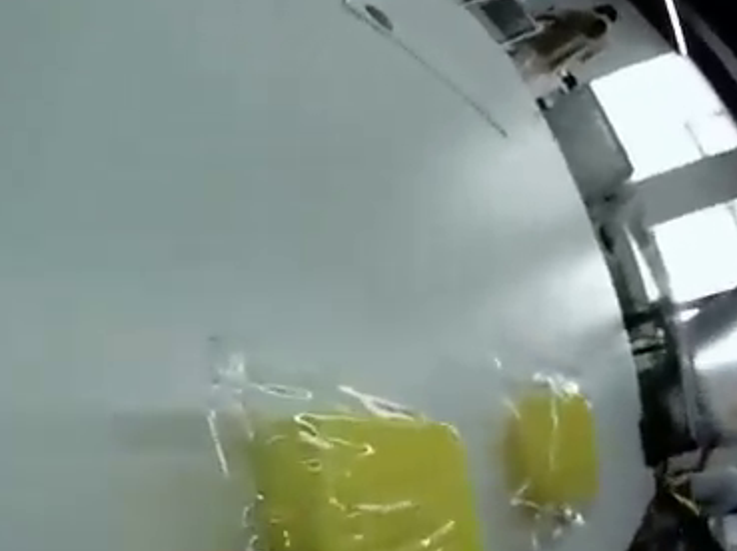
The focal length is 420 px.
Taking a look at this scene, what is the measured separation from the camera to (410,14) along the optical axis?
1.597 feet

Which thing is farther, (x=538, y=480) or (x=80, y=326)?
(x=538, y=480)

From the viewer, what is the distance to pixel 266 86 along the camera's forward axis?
8.39 inches

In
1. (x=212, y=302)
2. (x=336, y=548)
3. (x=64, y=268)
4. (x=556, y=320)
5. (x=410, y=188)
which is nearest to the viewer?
(x=336, y=548)

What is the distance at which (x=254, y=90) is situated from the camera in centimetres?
20.5

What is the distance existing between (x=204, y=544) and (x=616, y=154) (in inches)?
63.15

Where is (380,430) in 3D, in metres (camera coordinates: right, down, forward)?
(0.003, 0.042, 0.111)

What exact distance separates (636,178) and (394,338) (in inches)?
187.09

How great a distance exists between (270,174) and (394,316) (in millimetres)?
93

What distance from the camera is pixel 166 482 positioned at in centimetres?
10.5

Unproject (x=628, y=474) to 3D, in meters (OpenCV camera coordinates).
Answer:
(0.393, 0.278, 0.494)

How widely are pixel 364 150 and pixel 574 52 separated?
3297 mm

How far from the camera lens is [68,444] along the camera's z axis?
0.292 feet

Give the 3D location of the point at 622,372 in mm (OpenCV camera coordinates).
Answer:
(445, 151, 632)

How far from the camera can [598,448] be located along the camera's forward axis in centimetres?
40.6

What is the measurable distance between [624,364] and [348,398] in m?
0.691

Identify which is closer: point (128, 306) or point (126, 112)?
point (128, 306)

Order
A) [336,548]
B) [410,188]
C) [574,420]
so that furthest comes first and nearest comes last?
[410,188]
[574,420]
[336,548]

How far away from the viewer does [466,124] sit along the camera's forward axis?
1.428 ft

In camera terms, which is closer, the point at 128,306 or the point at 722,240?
the point at 128,306

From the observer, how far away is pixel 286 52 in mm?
241

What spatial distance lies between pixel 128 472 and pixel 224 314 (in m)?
0.065

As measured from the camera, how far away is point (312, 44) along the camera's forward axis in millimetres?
268
